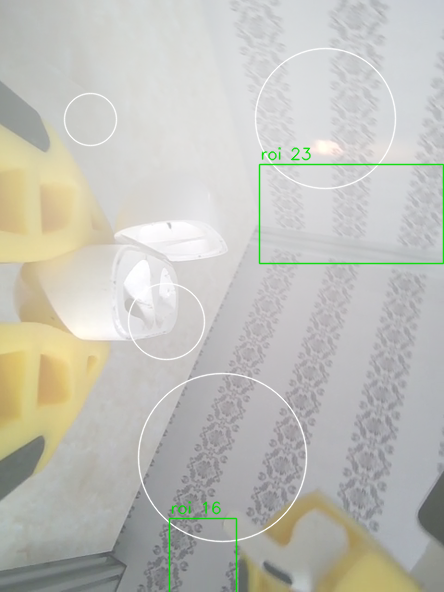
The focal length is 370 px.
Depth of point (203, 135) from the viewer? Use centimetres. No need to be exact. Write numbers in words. Fifty-seven centimetres
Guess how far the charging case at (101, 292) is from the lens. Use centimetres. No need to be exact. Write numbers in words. Seven centimetres
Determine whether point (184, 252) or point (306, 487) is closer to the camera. Point (184, 252)
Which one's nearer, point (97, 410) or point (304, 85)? Point (97, 410)
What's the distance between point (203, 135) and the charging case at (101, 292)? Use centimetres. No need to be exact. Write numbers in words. Fifty-five centimetres
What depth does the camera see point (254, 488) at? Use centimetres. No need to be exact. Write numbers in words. Sixty-four centimetres
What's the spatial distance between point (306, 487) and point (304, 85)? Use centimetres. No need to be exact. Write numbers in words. Sixty-six centimetres
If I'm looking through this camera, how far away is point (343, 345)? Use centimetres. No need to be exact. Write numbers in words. Seventy-three centimetres
